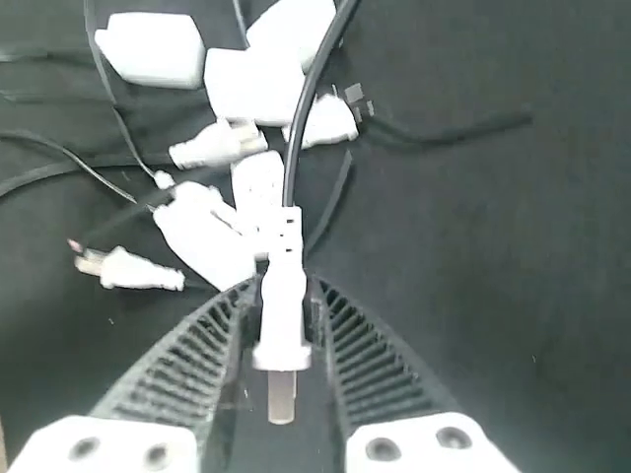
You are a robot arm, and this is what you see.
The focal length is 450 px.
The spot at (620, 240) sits 0.234 m from the camera.
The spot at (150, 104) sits 0.267 m from the camera.
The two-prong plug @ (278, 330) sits 0.121 m from the camera.
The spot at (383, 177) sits 0.249 m from the camera.
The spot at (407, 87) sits 0.262 m from the camera.
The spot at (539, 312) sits 0.227 m from the camera.
